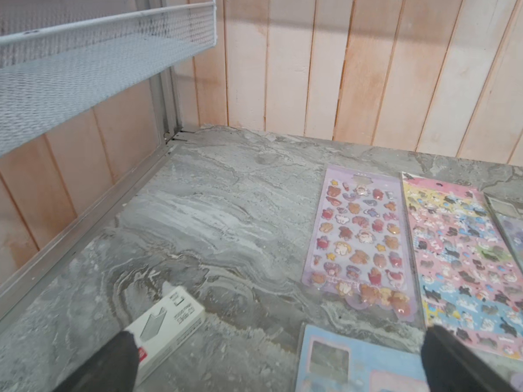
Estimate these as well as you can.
What is the projected distance from the fingertips to the small white carton near column 168, row 324 along the approach direction? Answer in a sentence.
=> The approach depth from the fingertips to the small white carton near column 168, row 324 is about 75 mm.
how far forward along the approach axis is the pale blue sheet near column 349, row 376 relative to the finger tips
Answer in a sentence.
=> Along where the gripper points, the separation between its tips and the pale blue sheet near column 349, row 376 is 53 mm.
Estimate the vertical offset, in the end effector's frame, from the end-effector axis to the pale blue sheet near column 349, row 376. Answer in a sentence.
=> Viewed through the wrist-mounted camera, the pale blue sheet near column 349, row 376 is displaced vertically from the gripper's boresight by 111 mm down.
